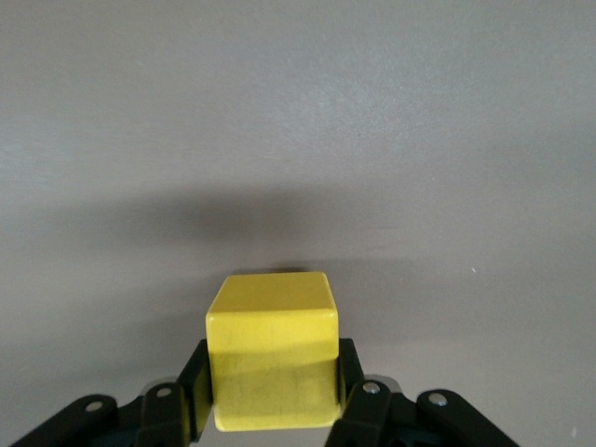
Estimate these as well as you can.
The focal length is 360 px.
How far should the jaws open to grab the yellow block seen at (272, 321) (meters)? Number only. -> 0.049
